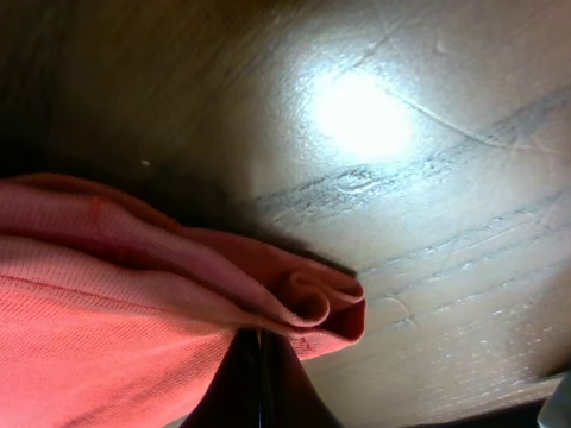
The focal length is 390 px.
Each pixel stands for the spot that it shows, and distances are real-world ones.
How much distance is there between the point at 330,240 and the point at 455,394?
122mm

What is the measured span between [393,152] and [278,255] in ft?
0.10

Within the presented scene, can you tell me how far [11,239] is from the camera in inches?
2.33

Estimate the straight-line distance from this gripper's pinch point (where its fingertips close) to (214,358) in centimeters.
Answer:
1.6

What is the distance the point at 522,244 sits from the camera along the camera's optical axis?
0.09 m

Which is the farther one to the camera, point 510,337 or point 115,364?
point 510,337

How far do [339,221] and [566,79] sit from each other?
0.04 meters

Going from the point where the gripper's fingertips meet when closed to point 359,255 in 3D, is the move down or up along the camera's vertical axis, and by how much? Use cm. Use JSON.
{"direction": "up", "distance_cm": 2.6}

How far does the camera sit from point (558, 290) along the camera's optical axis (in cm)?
10.4

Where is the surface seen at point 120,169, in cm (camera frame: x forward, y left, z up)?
(6.0, 2.7, 0.7)

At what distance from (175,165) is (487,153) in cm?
5.1

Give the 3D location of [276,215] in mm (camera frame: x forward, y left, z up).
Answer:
(72, 2, 0)

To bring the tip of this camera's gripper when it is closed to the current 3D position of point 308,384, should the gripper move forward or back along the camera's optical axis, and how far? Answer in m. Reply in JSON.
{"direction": "back", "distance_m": 0.028}

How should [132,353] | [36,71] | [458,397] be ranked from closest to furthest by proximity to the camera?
[36,71], [132,353], [458,397]

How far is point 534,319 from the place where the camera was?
115 mm

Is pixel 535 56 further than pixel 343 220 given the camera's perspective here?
No

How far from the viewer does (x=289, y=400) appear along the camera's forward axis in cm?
6.1

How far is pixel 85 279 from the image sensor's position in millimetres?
66

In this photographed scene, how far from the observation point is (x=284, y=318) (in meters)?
0.09

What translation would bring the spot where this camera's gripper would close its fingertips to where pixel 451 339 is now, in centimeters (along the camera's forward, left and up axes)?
(2.6, -5.7, -0.4)

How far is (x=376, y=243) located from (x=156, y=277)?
4.5cm

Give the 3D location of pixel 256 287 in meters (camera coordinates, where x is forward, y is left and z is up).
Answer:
(0.080, 0.006, -0.015)

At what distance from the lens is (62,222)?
0.06m

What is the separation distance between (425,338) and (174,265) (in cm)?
8.3

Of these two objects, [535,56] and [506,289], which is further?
[506,289]

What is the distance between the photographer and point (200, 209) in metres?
0.07

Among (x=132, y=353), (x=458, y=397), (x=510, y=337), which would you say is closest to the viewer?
(x=132, y=353)
